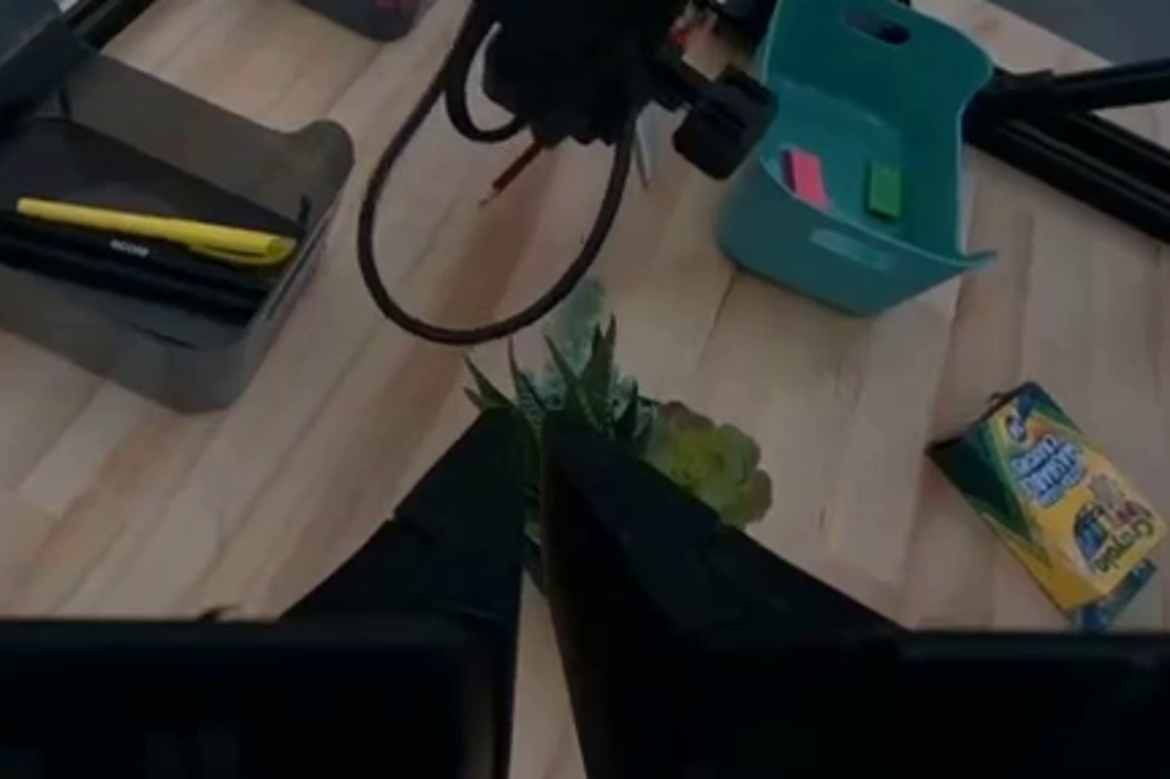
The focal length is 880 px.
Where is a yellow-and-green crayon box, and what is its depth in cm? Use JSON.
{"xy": [1046, 489], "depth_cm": 45.7}
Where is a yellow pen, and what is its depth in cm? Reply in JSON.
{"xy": [240, 245], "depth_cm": 44.3}
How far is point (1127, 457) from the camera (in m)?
0.515
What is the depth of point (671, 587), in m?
0.064
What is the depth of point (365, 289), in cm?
46.0
